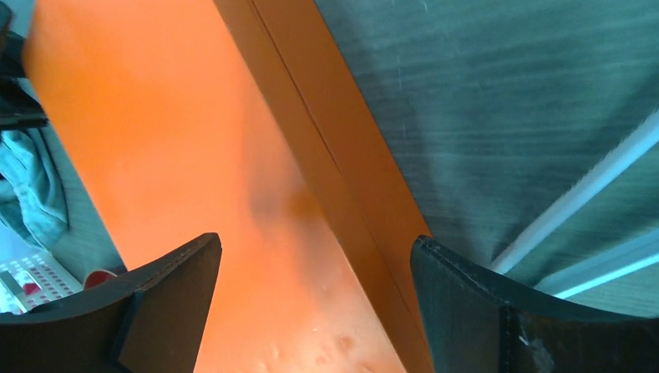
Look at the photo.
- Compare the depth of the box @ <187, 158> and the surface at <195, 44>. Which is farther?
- The box @ <187, 158>, I'd say.
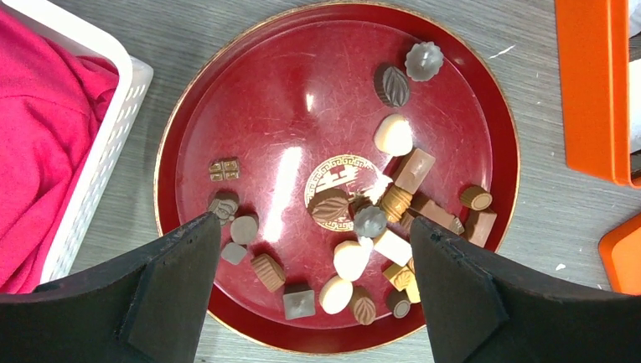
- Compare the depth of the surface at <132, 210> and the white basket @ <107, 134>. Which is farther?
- The surface at <132, 210>, I'd say.
